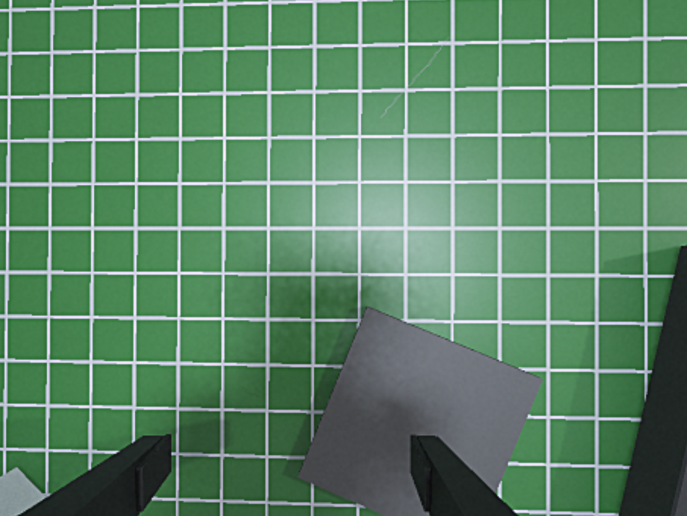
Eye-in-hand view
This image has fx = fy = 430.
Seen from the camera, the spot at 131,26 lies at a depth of 180 millimeters.
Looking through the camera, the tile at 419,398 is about 167 millimeters away.
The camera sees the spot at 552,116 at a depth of 173 millimeters.
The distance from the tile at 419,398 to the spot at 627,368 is 82 millimeters.
